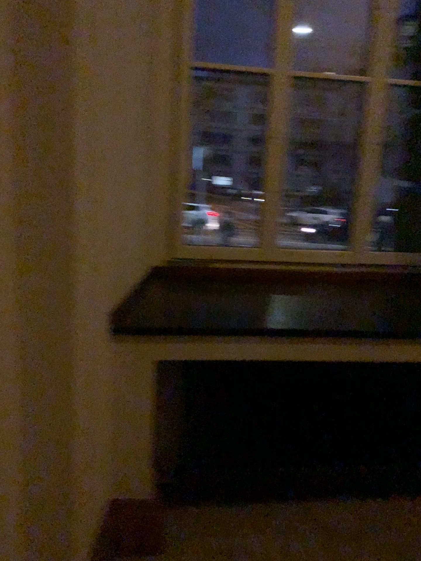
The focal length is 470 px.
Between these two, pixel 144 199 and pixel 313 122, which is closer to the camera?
pixel 144 199

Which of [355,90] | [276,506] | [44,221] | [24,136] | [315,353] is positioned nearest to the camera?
[24,136]

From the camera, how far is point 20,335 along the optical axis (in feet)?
3.83

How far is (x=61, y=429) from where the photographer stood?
1.35 m

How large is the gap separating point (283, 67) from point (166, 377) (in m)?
1.77

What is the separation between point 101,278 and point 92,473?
683 mm

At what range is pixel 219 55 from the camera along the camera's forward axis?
2.49 m

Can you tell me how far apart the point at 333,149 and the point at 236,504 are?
1.95 metres

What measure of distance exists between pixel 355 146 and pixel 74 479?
2.24 meters

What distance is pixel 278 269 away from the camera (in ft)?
8.96

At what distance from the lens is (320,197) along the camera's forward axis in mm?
2729

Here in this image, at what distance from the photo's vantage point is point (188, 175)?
2.60 metres

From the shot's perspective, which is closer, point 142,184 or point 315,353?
point 315,353

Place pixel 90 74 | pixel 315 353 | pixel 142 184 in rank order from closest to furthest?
pixel 90 74, pixel 315 353, pixel 142 184

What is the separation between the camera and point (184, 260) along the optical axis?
2.65 meters

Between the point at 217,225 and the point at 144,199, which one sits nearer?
the point at 144,199

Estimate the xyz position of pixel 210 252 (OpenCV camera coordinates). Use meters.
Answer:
(0.00, -0.13, 2.68)

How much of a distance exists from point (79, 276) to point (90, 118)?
17.8 inches

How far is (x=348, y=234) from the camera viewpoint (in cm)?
278

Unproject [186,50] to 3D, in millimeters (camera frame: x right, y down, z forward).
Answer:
(-123, -1187, 2467)

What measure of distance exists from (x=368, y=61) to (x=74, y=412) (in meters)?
2.37

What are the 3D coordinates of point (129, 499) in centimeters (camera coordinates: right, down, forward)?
(-32, 90, 185)

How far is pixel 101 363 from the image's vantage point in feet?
5.45
